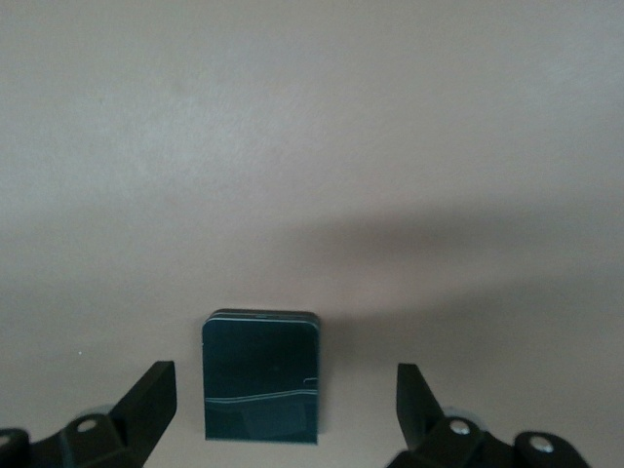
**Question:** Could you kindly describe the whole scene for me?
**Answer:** A plain, pale surface fills most of the view, with soft shadows across its right side. Near the bottom is a glossy dark object with a teal tint and light reflections. A black gripper finger with visible screws reaches in from each lower corner.

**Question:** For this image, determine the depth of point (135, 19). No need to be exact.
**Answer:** roughly 22 cm

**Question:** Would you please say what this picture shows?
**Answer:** It shows a shiny, dark, roughly square object on a plain pale surface, with two black gripper fingers at the bottom edge.

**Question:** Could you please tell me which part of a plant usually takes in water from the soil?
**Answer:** The roots usually take in water from the soil.

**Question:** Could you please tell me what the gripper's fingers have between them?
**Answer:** A dark, glossy object with rounded top corners lies between the two gripper fingers.

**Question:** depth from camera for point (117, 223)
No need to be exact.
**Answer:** roughly 24 cm

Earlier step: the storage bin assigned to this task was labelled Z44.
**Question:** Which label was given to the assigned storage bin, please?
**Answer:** Z44

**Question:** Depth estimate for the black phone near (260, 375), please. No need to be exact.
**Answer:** roughly 23 cm

